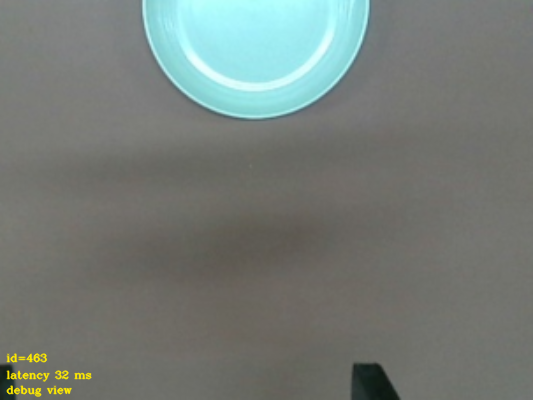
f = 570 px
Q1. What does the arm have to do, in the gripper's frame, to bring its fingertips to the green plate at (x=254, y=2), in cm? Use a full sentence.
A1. Reaching the green plate at (x=254, y=2) means the fingers travel 4 cm right, 17 cm up and 37 cm forward.

